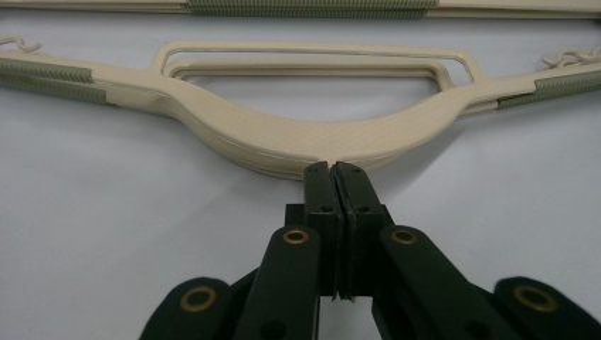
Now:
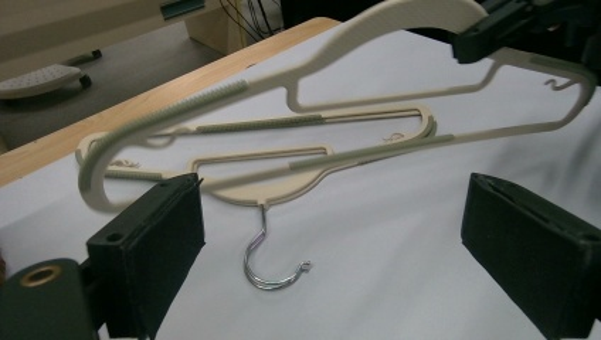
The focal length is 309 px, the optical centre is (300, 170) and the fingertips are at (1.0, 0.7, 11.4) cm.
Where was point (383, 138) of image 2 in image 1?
[544, 60]
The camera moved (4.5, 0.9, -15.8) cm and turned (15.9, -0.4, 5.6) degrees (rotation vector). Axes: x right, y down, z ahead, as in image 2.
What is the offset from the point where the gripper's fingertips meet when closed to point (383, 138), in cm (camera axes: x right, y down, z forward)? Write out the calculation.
Same point in image 1: (544, 60)
Lens distortion: small
Without the rotation = (544, 60) rotated by (-15.9, 0.4, -5.6) degrees = (524, 128)
Disparity in x = 524 − 383 = 141 px
Pixels from centre = 524 − 300 = 224 px
Depth = (focal length × move right − pixels from centre × move ahead) ÷ disparity = (309 × 4.5 − 224 × (-15.8)) ÷ 141 = (1390.5 − (-3539.2)) ÷ 141 = 4929.7 ÷ 141 = 35.0 cm
Right of the camera = (x − centre x) × depth ÷ focal length = (383 − 300) × 35.0 ÷ 309 = 9.4 cm
Down from the camera = (y − centre y) × depth ÷ focal length = (138 − 170) × 35.0 ÷ 309 = -3.6 cm
From the fingertips = (right, down, depth) − fingertips = (9.4, -3.6, 35.0) − (1.0, 0.7, 11.4) = (8.4, -4.3, 23.6) cm
Between the fingers? no
